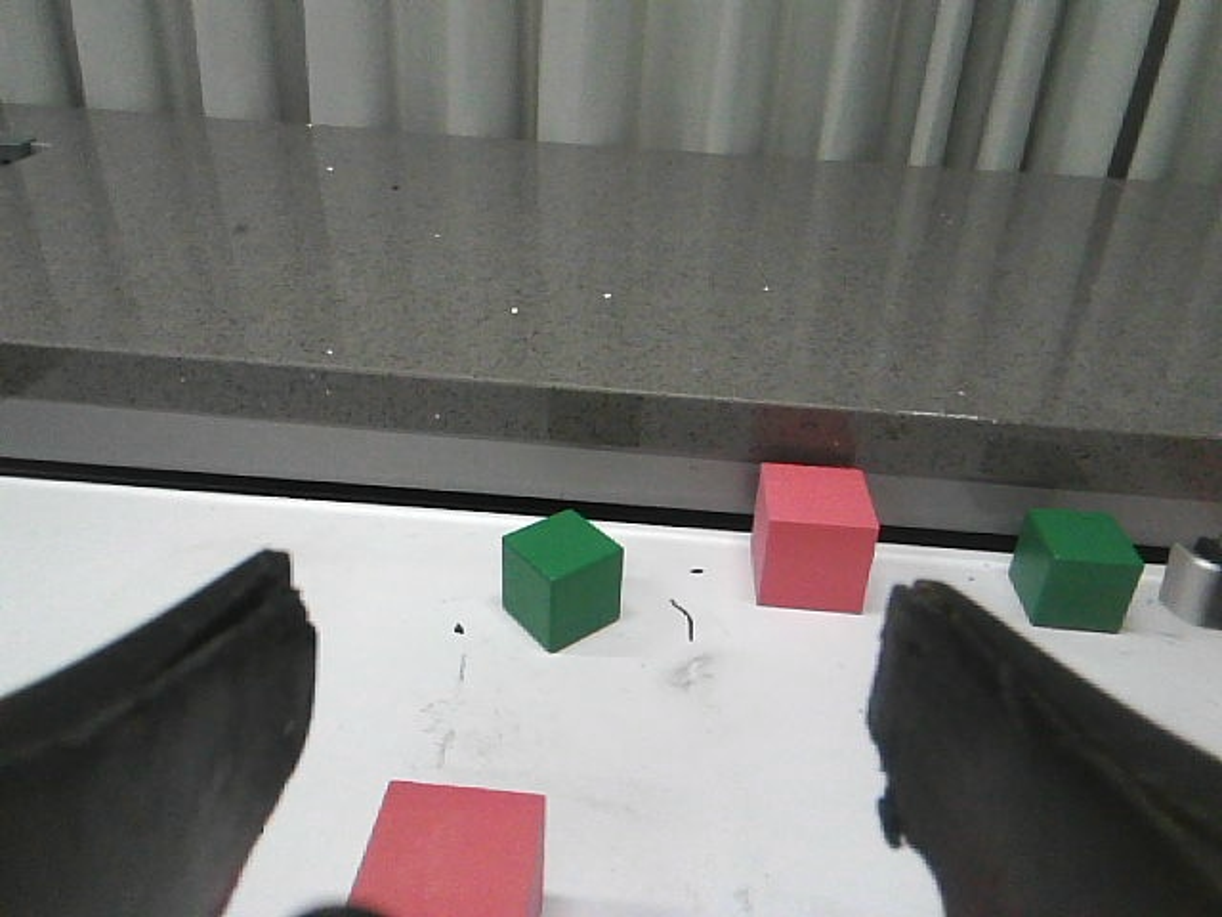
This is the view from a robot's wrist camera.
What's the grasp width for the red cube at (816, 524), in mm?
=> 68
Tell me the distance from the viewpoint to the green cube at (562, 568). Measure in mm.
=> 480
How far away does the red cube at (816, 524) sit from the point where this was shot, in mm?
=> 507
